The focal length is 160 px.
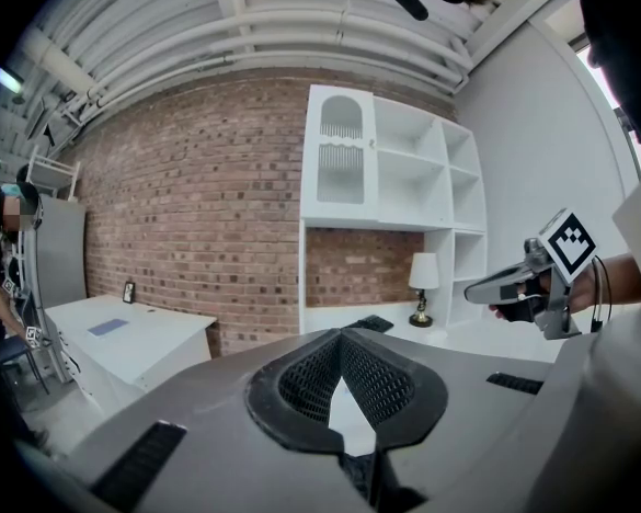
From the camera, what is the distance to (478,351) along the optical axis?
0.444 metres

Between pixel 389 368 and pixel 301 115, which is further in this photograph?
pixel 301 115

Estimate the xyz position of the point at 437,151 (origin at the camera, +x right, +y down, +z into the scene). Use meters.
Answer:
(0.616, -0.558, 0.655)

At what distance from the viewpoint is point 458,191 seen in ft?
2.652

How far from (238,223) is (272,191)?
0.863 feet

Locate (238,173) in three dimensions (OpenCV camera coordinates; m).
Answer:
(-0.493, -0.479, 0.868)

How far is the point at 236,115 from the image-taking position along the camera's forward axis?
83.6cm

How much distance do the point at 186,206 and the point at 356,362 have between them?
1201mm

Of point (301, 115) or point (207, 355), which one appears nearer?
point (207, 355)

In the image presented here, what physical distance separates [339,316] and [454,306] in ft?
2.545

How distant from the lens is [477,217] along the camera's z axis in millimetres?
695

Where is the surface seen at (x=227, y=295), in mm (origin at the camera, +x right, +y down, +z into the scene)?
(-544, 229, 905)

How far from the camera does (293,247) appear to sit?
2.998 ft

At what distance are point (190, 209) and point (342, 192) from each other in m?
0.922

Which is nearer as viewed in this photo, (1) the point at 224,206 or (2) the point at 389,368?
(2) the point at 389,368

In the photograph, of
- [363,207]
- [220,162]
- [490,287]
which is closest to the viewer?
[490,287]

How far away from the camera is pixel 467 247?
788 mm

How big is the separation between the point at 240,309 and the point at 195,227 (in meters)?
0.554

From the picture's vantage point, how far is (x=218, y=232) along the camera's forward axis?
2.896 feet

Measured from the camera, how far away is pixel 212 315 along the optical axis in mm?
905

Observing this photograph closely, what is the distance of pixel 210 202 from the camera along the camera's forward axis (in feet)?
2.850

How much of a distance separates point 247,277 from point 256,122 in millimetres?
973

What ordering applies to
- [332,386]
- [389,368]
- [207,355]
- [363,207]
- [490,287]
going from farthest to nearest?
[207,355]
[363,207]
[490,287]
[332,386]
[389,368]
